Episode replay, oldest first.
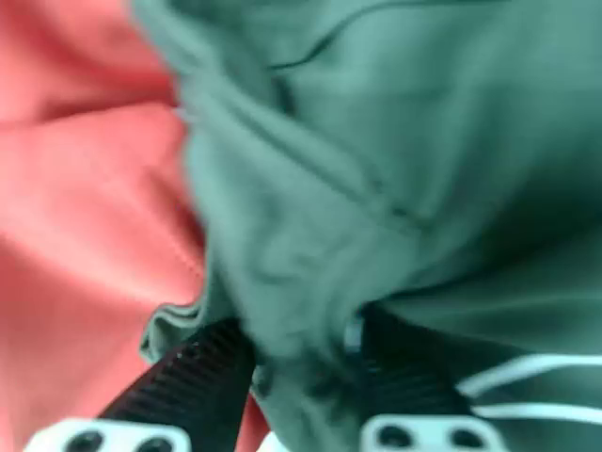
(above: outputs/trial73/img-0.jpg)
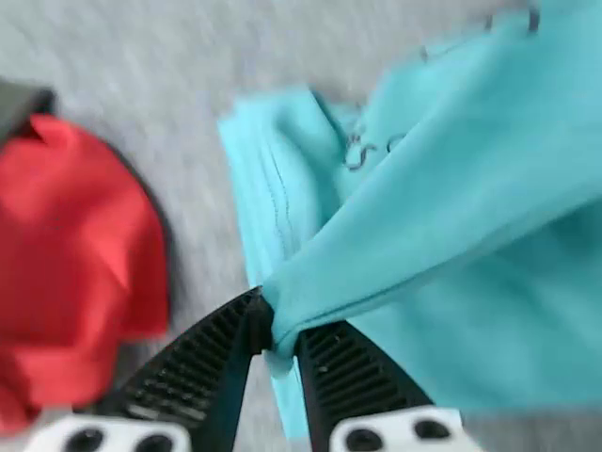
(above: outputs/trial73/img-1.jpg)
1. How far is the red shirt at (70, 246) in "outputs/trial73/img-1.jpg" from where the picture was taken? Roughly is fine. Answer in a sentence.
It's about 18 centimeters away.
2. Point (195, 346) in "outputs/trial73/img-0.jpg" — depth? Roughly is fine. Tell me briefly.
Depth: 11 centimeters.
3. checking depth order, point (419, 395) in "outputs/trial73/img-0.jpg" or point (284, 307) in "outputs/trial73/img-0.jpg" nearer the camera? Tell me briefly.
Closer: point (419, 395) in "outputs/trial73/img-0.jpg"
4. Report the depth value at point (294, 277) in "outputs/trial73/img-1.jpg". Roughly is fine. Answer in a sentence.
That's 13 centimeters.
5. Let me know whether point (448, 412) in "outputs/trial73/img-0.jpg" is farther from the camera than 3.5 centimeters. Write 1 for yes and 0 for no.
1
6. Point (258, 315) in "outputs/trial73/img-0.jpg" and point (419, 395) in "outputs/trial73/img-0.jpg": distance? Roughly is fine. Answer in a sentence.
The distance is about 5 centimeters.
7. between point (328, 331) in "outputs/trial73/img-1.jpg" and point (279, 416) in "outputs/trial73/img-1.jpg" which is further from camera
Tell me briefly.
Looks like point (279, 416) in "outputs/trial73/img-1.jpg".
